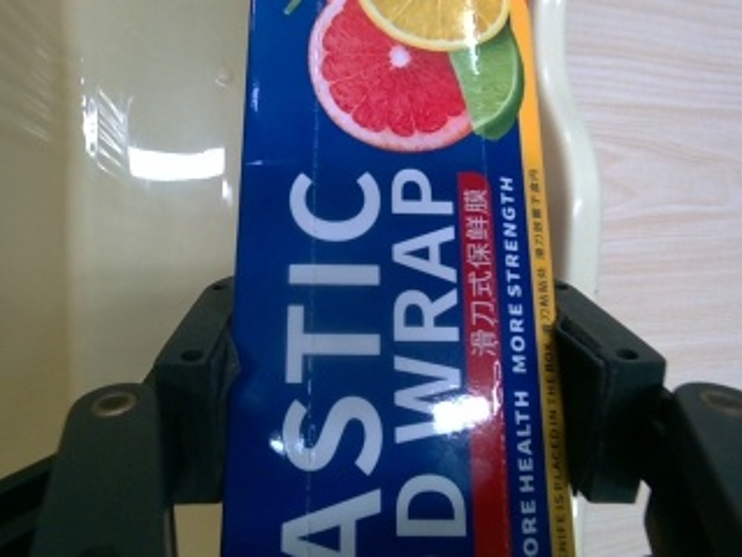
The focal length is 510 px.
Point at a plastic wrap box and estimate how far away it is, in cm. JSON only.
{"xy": [388, 349], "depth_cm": 8.2}
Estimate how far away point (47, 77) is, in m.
0.203
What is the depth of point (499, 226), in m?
0.087
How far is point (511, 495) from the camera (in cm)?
7.8
